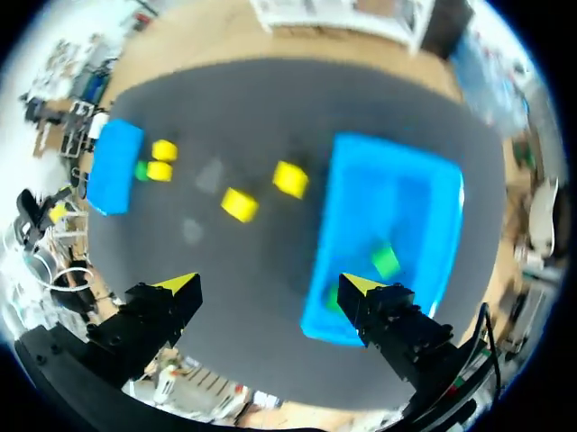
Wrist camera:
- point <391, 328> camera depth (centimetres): 4.9
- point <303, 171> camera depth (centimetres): 26.5
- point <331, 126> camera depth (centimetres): 25.2
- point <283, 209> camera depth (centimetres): 27.3
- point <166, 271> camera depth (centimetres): 34.0
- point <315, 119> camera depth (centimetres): 25.8
